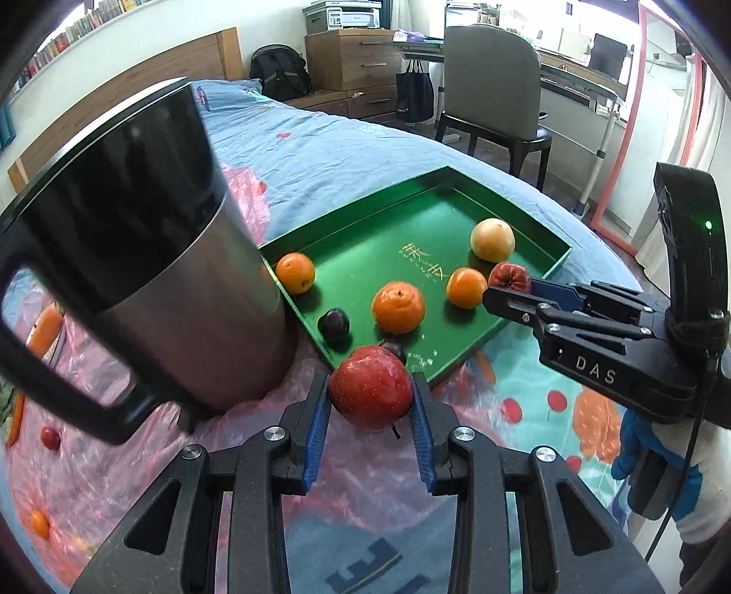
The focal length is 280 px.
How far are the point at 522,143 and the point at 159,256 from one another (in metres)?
1.153

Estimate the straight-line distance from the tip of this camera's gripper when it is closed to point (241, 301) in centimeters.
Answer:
9.7

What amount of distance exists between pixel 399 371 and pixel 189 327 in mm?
120

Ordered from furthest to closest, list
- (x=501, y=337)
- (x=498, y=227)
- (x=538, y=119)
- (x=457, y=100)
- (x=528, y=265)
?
(x=457, y=100) > (x=538, y=119) > (x=528, y=265) > (x=498, y=227) > (x=501, y=337)

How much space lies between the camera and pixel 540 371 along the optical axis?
217 millimetres

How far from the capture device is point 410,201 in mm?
365

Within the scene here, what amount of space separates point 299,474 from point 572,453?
0.234 meters

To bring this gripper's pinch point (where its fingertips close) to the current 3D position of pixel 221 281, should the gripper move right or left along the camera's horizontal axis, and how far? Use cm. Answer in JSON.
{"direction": "left", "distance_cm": 8.3}

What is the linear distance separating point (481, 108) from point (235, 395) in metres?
1.171

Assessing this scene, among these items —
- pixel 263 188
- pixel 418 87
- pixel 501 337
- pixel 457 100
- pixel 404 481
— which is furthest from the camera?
pixel 418 87

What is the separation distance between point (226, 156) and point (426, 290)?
1.990 feet

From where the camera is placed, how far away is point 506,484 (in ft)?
0.208

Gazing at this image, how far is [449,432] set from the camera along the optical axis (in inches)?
3.13

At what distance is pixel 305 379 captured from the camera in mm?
226

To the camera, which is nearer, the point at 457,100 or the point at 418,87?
the point at 457,100

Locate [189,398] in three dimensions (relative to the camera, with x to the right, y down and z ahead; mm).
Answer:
(-140, 70, 181)

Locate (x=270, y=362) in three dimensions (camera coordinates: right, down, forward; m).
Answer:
(-0.079, 0.043, 0.216)

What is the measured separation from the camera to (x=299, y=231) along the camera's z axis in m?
0.304

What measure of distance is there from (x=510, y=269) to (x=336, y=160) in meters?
0.411

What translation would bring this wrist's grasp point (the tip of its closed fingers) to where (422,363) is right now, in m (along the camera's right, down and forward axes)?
(0.047, 0.012, 0.103)

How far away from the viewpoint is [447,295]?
0.257 metres

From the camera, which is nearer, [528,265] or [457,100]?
[528,265]

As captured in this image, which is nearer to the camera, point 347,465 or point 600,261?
point 347,465

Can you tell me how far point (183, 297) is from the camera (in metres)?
0.125

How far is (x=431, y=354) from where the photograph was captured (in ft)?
0.784

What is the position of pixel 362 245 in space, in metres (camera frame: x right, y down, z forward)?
(-0.005, -0.073, 0.319)

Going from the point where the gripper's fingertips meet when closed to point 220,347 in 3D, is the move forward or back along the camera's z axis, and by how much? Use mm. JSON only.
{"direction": "forward", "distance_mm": 35}
